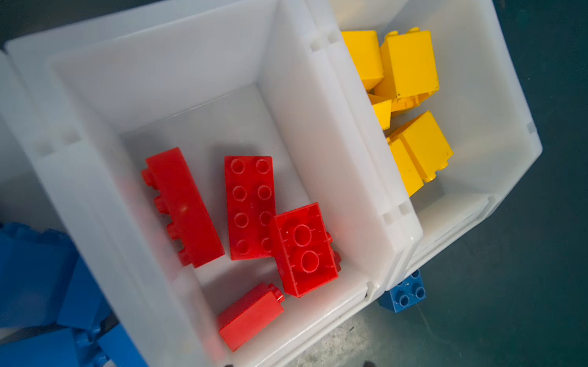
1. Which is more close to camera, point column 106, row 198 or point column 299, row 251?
Point column 106, row 198
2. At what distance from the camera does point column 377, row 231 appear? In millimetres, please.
~144 millimeters
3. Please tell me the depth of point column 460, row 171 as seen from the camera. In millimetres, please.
~228 millimeters
